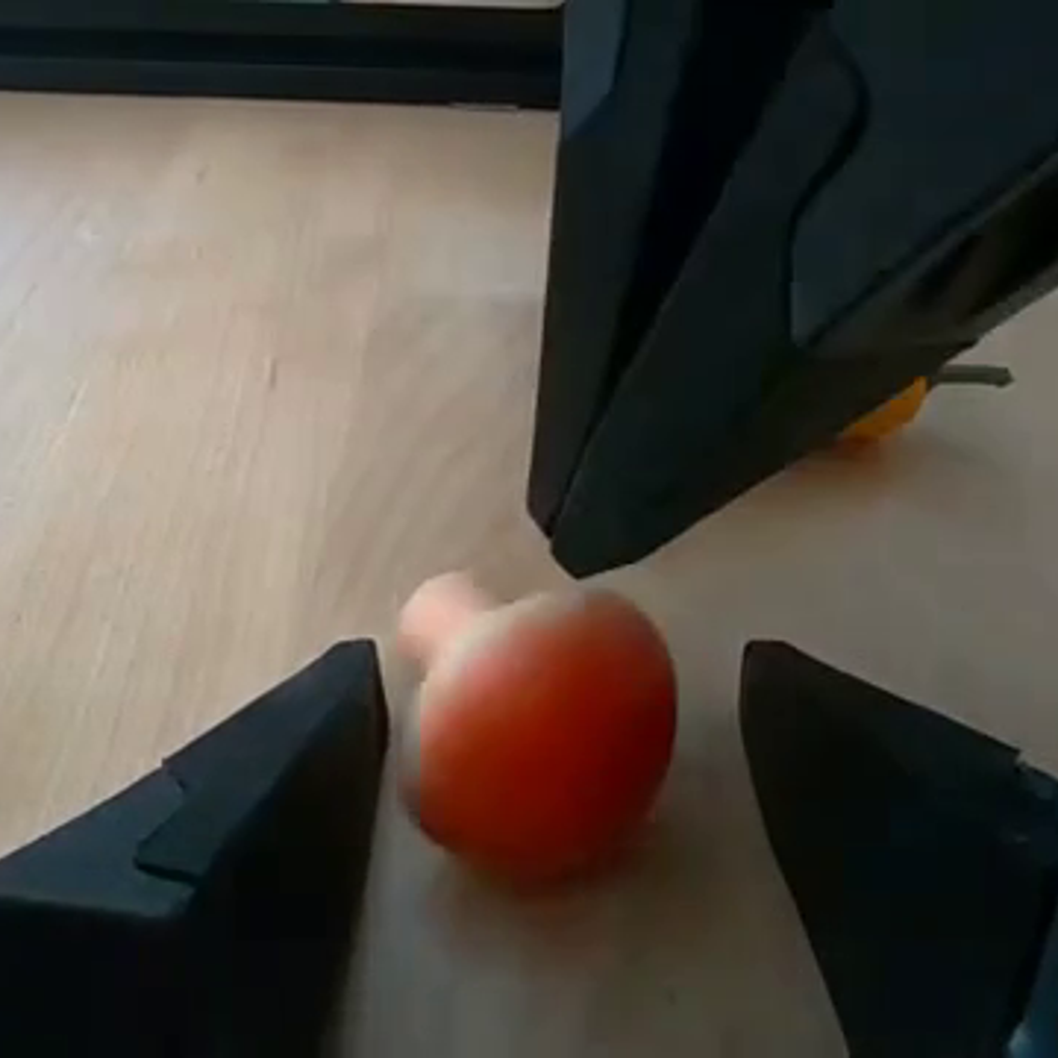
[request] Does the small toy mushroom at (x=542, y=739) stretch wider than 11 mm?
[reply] Yes
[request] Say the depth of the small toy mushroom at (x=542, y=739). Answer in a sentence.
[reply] The scene depth at the small toy mushroom at (x=542, y=739) is 83 mm.
